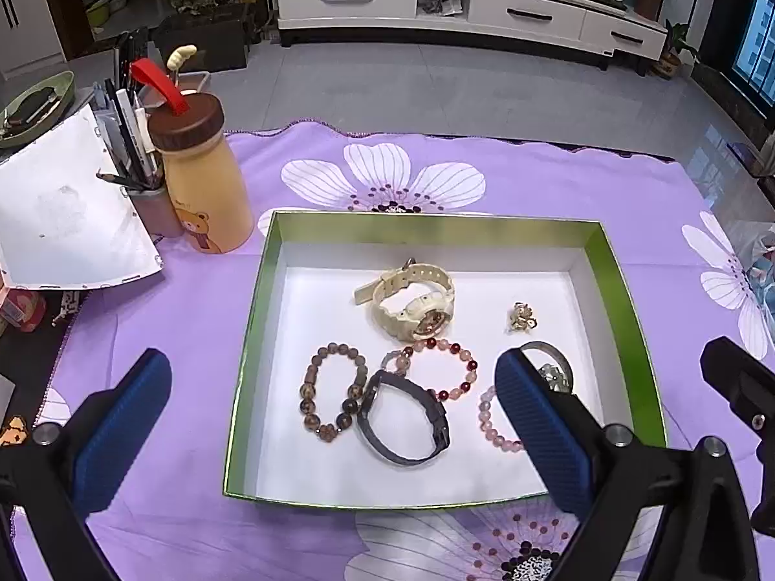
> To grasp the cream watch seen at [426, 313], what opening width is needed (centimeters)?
6 centimeters.
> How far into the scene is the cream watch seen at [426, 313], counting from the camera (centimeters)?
28 centimeters.
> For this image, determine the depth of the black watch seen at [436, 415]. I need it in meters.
0.25 meters.
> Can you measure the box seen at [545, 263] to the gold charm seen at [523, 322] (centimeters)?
7 centimeters.
